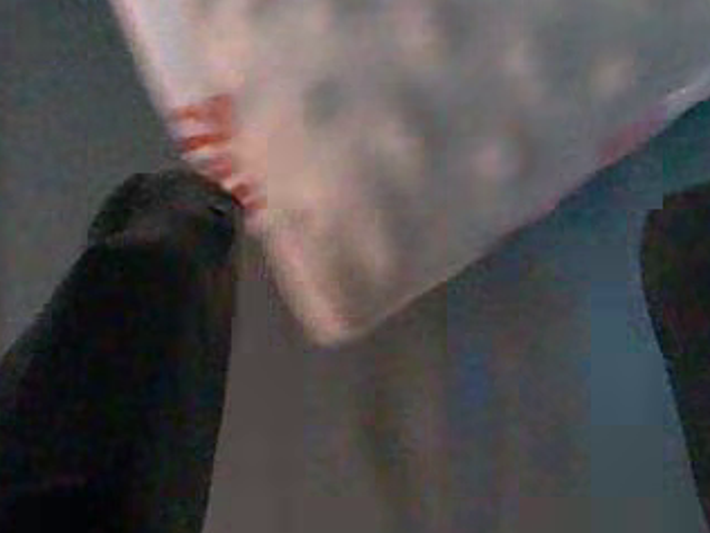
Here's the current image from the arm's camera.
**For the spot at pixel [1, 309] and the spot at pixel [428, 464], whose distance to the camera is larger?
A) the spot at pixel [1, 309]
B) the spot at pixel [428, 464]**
A

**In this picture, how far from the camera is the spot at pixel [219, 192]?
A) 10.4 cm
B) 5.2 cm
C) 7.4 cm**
A

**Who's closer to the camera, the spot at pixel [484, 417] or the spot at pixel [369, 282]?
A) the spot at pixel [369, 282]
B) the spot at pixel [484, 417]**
A

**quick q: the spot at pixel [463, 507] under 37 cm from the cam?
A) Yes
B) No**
A

